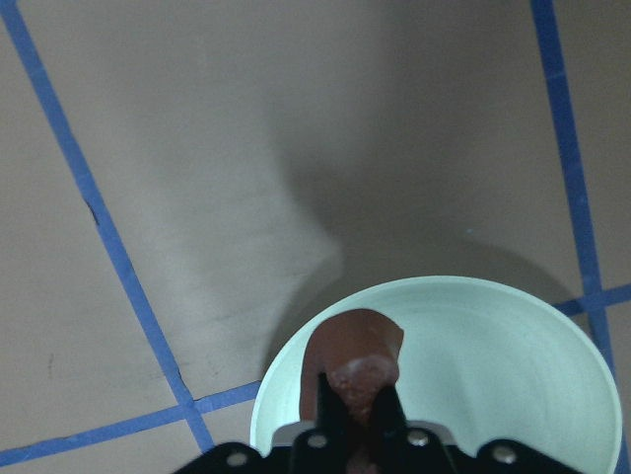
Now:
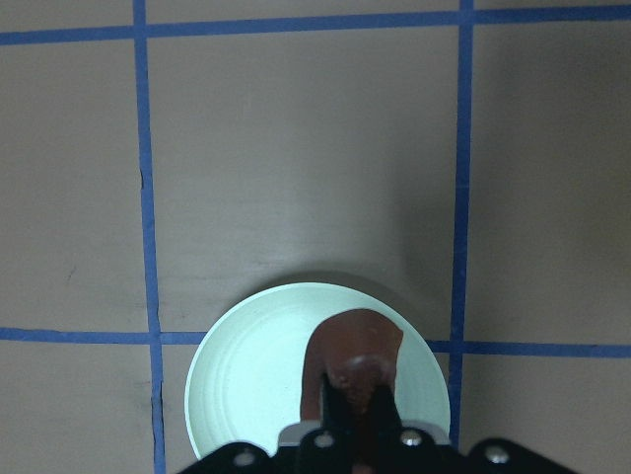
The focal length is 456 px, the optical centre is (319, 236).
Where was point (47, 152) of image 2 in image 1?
out of view
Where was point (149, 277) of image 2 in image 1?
[153, 338]
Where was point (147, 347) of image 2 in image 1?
[183, 422]
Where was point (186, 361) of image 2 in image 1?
[242, 425]
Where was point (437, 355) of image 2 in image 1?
[574, 317]
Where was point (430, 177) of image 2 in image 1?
[504, 76]
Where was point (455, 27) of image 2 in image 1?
out of view
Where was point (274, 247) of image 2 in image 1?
[307, 247]
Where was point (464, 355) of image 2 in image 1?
[608, 308]
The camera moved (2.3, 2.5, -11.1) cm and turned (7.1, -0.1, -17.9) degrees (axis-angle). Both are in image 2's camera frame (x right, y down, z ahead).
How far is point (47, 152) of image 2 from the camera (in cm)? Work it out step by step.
Match in image 1: out of view, so can't triangulate
Estimated depth ~ 36.5 cm
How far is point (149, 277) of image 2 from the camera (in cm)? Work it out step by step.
Match in image 1: (153, 338)
Lens distortion: small
Without the rotation = (153, 338) rotated by (-7.1, 0.1, 17.9) degrees = (116, 340)
Disparity in y = 340 - 277 = 63 px
Pixels from centre = 340 - 236 = 104 px
Depth = (focal length * move down - pixels from centre * move ahead) / disparity = (456 * 2.5 - 104 * (-11.1)) / 63 = (1140 - (-1154.4)) / 63 = 2294.4 / 63 = 36.4 cm
